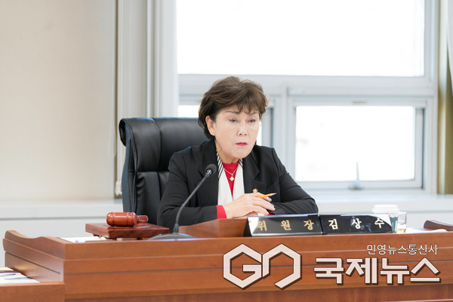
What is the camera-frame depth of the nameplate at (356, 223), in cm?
565.1
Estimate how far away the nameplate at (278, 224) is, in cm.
557.0
